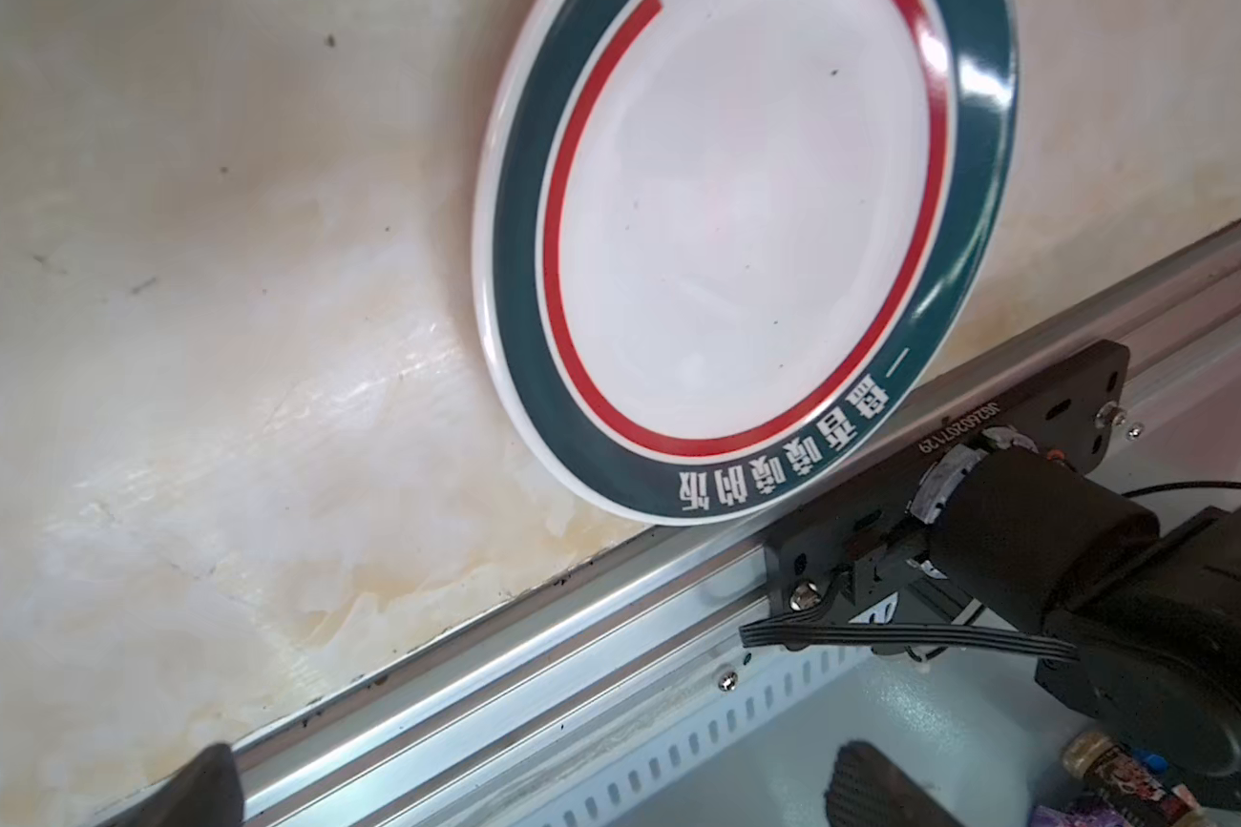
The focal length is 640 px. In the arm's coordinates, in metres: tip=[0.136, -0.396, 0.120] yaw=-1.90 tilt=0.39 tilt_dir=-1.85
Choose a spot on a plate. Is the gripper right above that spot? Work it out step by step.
Plate: pixel (746, 146)
Spot straight below the gripper: (389, 438)
Gap right in the picture ≈ 0.110 m
Gap up in the picture ≈ 0.070 m
Picture right, in the arm's axes = (cos(yaw), sin(yaw)) = (cos(-1.90), sin(-1.90)) = (-0.323, -0.946)
Picture up, in the arm's axes = (-sin(yaw), cos(yaw)) = (0.946, -0.323)
Move = gap right * picture right + gap up * picture up = 0.110 * (-0.323, -0.946) + 0.070 * (0.946, -0.323) = (0.031, -0.127) m
New position = tip + move = (0.136, -0.396) + (0.031, -0.127) = (0.167, -0.523) m
Length of the move = sqrt(0.031^2 + (-0.127)^2) = 0.131 m
Lined up (within 0.02 m)? 0.131 >= 0.02, so no
